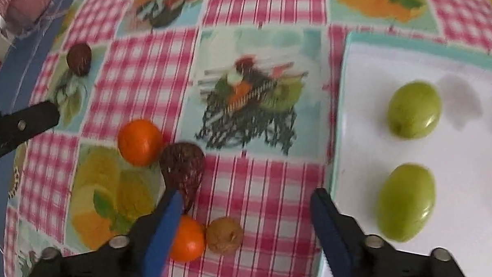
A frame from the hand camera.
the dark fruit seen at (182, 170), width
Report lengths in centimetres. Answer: About 2.9 centimetres.
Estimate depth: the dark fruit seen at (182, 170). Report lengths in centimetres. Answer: About 16.3 centimetres.
